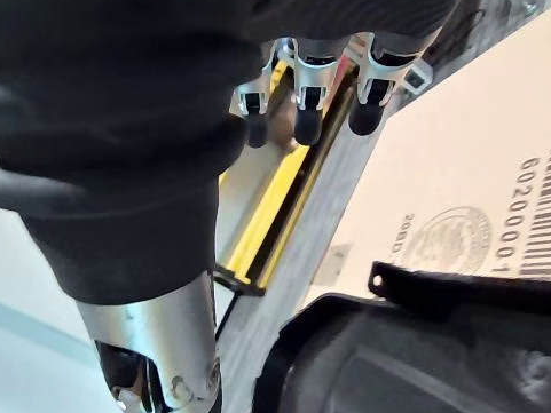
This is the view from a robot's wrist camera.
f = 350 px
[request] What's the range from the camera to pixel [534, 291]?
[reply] 135mm
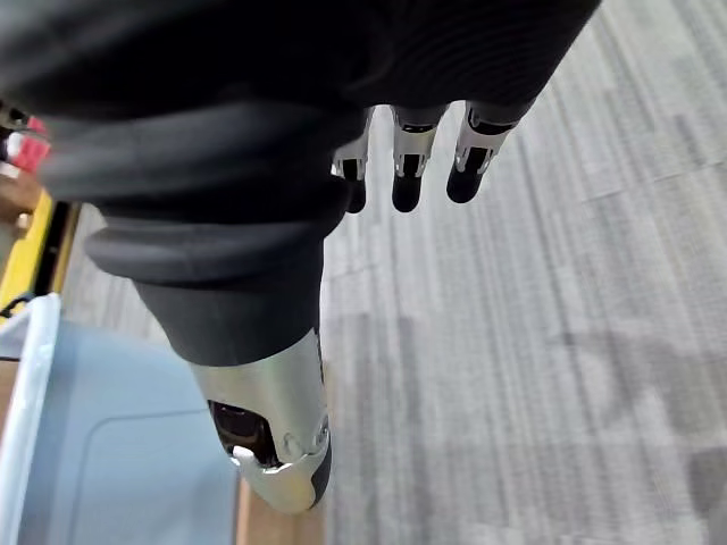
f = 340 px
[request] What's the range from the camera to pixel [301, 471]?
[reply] 78mm
